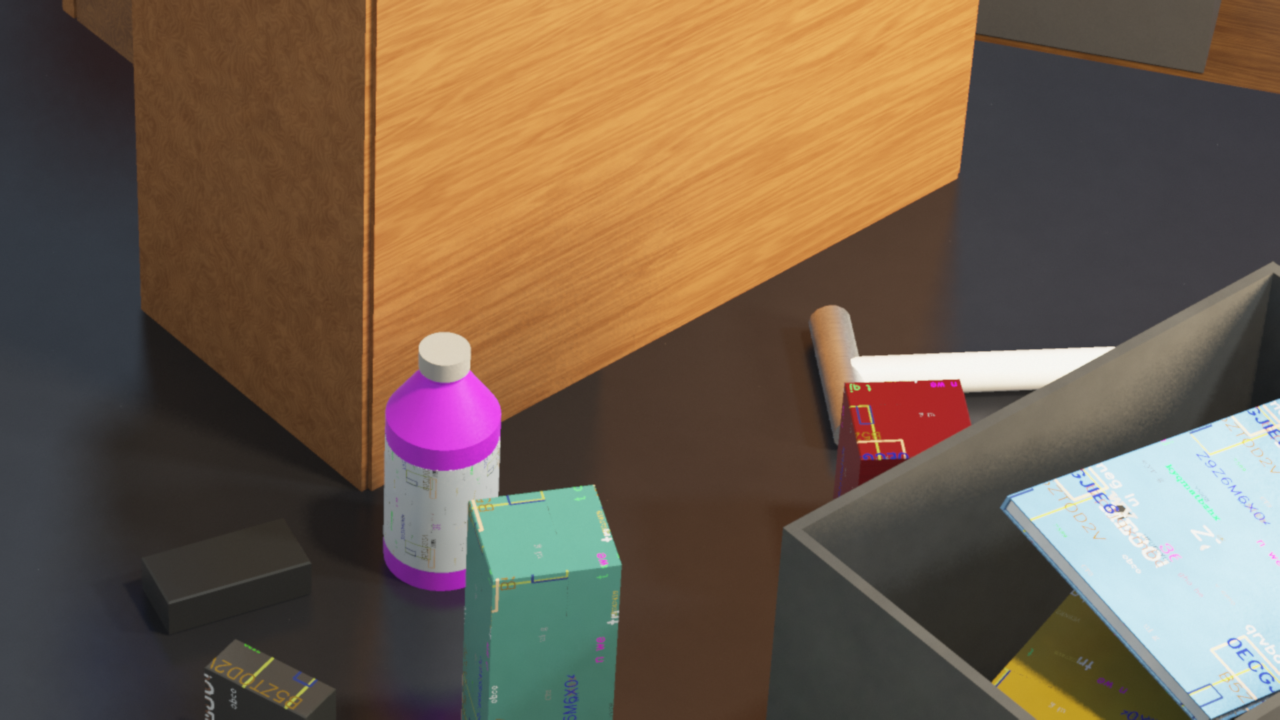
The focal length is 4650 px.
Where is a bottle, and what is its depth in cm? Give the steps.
Position in the image: (437, 464)
Endpoints: (385, 460), (498, 462)
Apparent span = √((498 - 385)² + (462 - 460)²) = 113 px
Real span ≈ 6.6 cm
Distance from the camera = focal length · real span / apparent span = 4650 · 6.6 / 113 = 271.6 cm
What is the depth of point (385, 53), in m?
2.63
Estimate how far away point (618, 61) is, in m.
2.78
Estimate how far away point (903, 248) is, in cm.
304.5
